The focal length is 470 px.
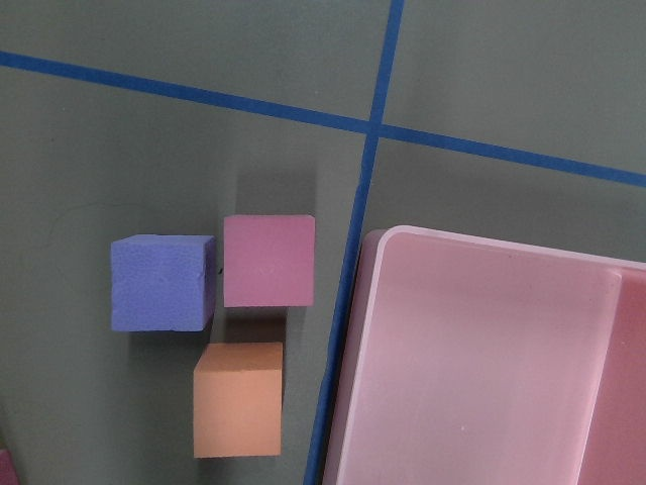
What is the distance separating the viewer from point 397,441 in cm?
38.9

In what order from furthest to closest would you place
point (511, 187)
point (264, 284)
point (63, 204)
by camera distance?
1. point (511, 187)
2. point (63, 204)
3. point (264, 284)

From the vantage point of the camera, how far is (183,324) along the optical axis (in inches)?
12.05

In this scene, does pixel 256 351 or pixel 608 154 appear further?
pixel 608 154

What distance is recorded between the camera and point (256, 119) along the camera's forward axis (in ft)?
1.165

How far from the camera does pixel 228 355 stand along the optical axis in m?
0.345

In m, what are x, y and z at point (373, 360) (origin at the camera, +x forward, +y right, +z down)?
(0.380, 0.041, 0.097)

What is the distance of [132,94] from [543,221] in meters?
0.338

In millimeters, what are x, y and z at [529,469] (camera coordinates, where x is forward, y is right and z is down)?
(402, 179, 198)

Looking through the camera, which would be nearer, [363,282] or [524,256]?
[363,282]

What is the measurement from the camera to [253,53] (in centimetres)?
35.0

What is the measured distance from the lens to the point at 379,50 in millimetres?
357

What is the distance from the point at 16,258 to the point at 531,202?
0.405m

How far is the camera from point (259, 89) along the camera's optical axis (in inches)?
13.91

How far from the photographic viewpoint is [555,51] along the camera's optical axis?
36.9 centimetres

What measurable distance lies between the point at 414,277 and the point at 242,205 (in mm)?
148

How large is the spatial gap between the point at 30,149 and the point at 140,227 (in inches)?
3.83

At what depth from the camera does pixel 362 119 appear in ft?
1.188

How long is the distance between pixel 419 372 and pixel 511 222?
0.472 ft

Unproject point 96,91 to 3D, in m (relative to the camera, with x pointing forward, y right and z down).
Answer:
(0.343, -0.167, -0.110)

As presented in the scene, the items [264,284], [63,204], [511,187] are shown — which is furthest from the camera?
[511,187]

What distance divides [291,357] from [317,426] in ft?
0.209

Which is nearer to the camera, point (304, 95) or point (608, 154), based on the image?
point (304, 95)
